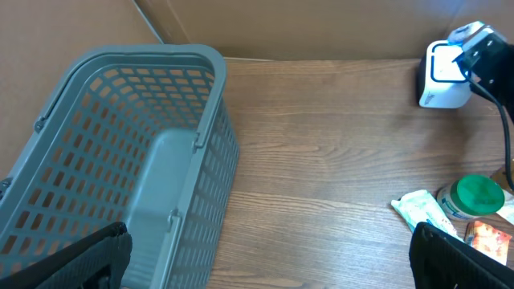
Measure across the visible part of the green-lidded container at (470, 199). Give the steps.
Real size ≈ 6.8 cm
Opposite edges: (465, 176), (475, 218)
Apparent size = √((475 − 465)² + (218 − 176)²) = 43 px
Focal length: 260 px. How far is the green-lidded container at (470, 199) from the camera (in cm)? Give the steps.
Distance from the camera = focal length × real size / apparent size = 260 × 6.8 / 43 = 41.1 cm
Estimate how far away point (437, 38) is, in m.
0.590
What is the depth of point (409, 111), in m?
0.592
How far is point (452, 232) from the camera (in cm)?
44.8
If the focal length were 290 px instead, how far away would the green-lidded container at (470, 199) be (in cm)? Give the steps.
Distance from the camera = focal length × real size / apparent size = 290 × 6.8 / 43 = 45.9 cm
